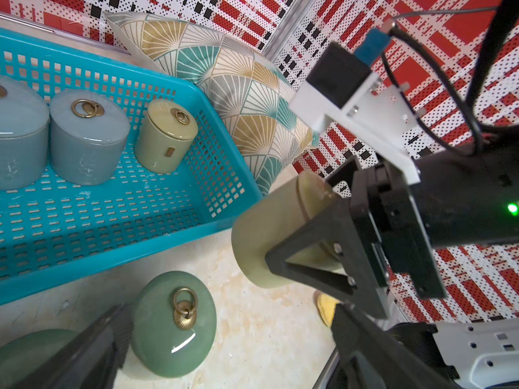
Where does the basket at 51,215 sit laterally compared with the fingertips? Tell me briefly. -> From here, 8.3 inches left.
how far is the basket at 51,215 in front of gripper along the direction its pointing
Tell me briefly. -> Estimated 6.1 inches.
